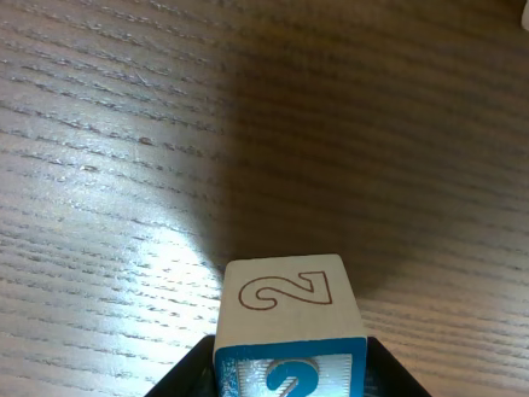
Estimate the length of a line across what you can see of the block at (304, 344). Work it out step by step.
True span ≈ 2.9 cm
Edge pixels: (215, 344), (366, 344)
Apparent span = 366 - 215 = 151 px
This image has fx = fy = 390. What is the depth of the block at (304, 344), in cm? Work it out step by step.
Depth = focal length * true span / apparent span = 390 * 2.9 / 151 = 7.5 cm
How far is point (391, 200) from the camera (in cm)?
9.5
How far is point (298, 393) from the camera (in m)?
0.078
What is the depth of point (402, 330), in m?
0.113
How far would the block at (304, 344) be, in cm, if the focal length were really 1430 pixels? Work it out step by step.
Depth = focal length * true span / apparent span = 1430 * 2.9 / 151 = 27.5 cm
